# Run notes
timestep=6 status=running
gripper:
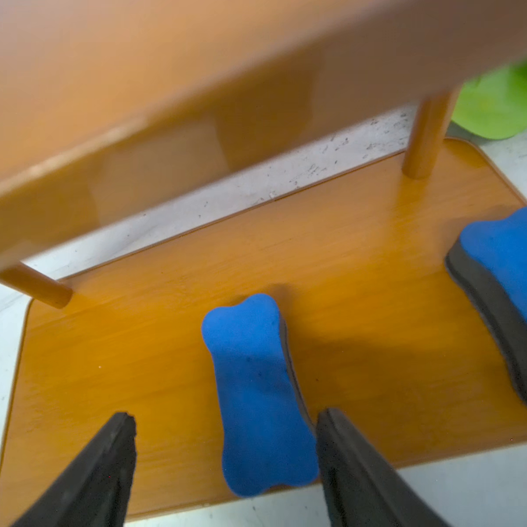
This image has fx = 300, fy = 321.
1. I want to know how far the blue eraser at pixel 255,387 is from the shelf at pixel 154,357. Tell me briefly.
My estimate is 6.9 cm.
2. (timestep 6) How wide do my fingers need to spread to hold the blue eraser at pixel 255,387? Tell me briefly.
About 3.3 cm, judging by the image.
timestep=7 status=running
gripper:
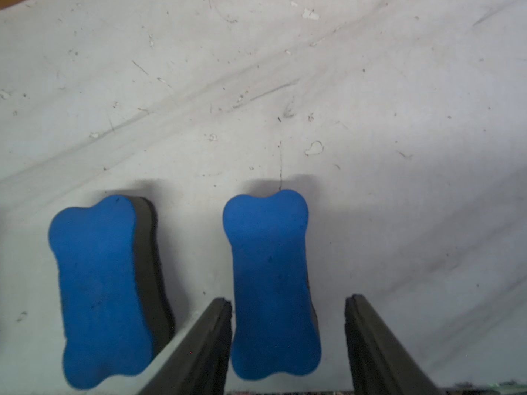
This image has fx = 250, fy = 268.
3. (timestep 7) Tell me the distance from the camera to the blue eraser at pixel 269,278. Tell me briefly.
That's 10.5 cm.
